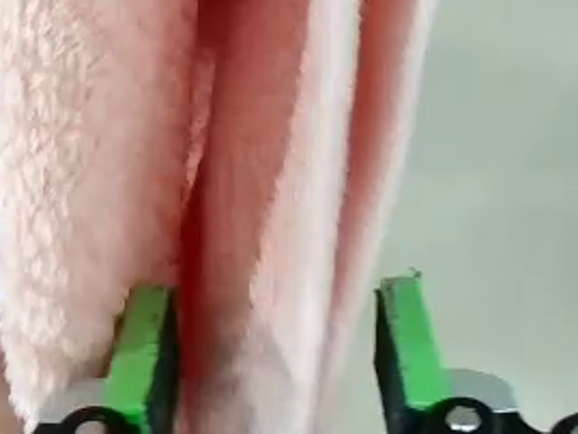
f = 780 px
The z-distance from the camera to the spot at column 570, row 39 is fifty-one centimetres.
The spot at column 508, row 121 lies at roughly fifty-four centimetres from the camera.
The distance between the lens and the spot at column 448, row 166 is fifty-six centimetres.
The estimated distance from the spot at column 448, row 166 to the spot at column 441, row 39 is nine centimetres.
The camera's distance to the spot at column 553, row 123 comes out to fifty-three centimetres.
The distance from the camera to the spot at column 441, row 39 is fifty-three centimetres.
